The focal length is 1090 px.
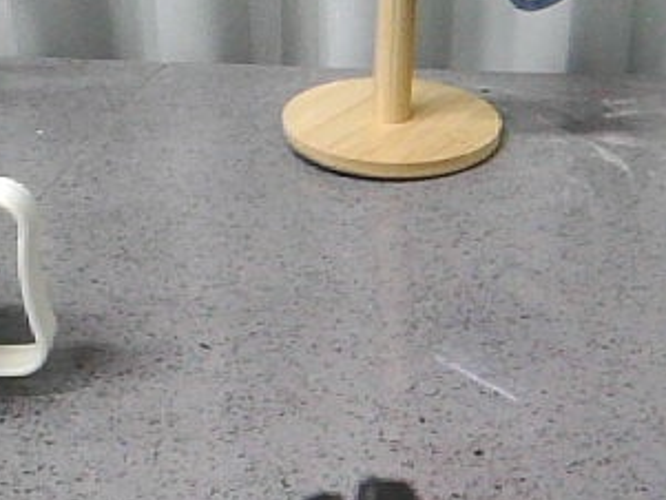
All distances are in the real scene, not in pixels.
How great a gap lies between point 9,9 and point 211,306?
0.404 metres

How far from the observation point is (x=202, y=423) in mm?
393

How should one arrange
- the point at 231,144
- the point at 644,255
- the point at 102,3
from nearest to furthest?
the point at 644,255
the point at 231,144
the point at 102,3

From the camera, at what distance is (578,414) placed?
39.3 cm

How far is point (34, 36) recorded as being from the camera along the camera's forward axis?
786 mm

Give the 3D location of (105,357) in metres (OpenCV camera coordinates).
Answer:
(-0.090, 0.043, 0.433)

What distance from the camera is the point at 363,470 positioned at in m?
0.367

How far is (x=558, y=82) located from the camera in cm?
72.0

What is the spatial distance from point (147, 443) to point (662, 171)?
1.106 feet

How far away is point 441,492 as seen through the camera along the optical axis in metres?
0.357

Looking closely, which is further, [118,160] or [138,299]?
[118,160]

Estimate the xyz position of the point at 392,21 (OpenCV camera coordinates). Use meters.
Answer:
(0.032, -0.123, 0.590)

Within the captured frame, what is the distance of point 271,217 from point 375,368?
0.143m

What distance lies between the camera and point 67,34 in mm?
796

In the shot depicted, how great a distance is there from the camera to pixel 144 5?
2.548 ft

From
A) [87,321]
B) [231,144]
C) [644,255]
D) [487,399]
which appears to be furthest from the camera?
[231,144]

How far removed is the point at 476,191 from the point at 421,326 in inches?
5.52

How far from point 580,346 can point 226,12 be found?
42.3cm

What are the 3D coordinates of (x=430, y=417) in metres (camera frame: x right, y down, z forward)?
(0.035, 0.061, 0.393)

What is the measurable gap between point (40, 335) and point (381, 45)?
0.281 meters

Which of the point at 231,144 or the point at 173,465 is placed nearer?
the point at 173,465

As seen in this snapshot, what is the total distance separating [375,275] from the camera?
0.490 m

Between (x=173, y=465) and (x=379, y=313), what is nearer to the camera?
(x=173, y=465)
